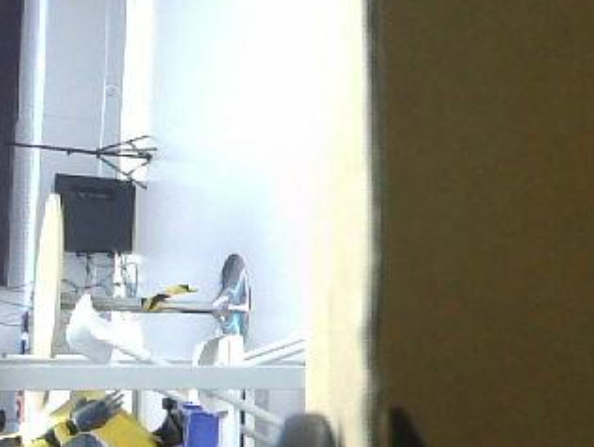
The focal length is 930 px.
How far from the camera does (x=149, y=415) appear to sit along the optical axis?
375.5 centimetres

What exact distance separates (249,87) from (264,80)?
0.176 m

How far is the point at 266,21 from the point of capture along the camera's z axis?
3.598m

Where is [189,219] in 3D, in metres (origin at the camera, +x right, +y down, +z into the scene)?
(-0.503, -0.017, 4.401)

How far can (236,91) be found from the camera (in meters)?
3.901

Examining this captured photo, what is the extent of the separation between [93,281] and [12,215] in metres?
0.586

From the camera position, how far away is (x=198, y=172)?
14.196 ft

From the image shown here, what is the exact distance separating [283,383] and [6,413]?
2.307 meters

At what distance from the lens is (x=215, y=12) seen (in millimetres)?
4250

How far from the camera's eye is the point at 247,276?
11.732ft

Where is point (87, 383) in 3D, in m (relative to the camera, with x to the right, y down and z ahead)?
(-0.376, 0.289, 1.699)

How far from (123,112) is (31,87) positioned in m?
0.527

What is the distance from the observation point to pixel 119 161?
5.581 metres

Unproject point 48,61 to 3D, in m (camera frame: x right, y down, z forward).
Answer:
(-1.428, -0.934, 5.473)

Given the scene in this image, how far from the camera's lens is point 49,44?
547.5 cm

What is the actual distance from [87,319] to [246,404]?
0.446 metres

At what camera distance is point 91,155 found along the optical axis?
5529 millimetres

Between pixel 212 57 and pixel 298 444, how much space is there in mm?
4252
